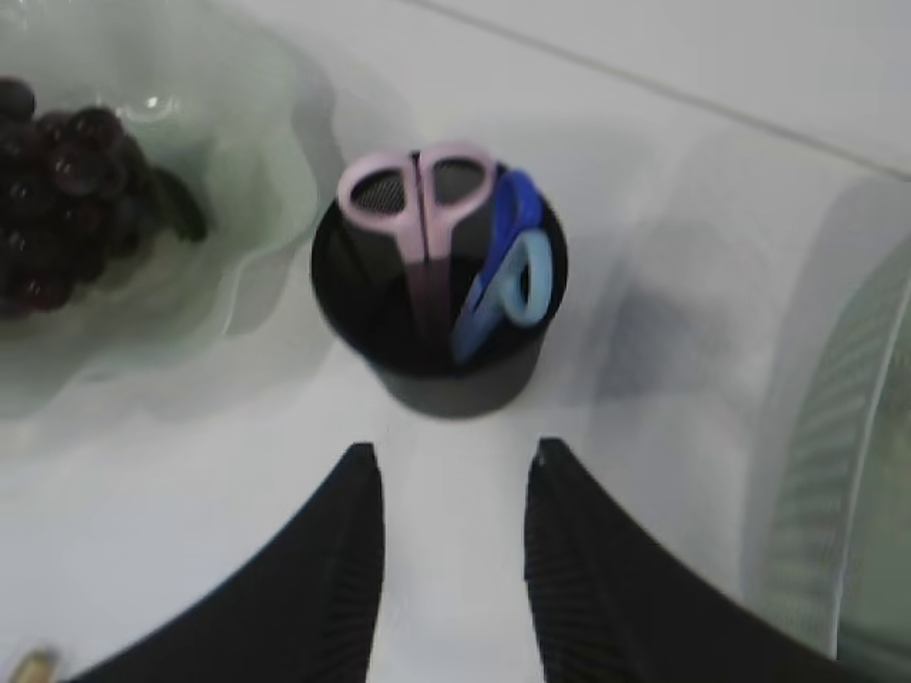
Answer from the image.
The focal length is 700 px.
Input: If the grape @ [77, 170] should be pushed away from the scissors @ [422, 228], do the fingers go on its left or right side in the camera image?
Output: right
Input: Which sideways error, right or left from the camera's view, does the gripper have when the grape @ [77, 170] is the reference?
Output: right
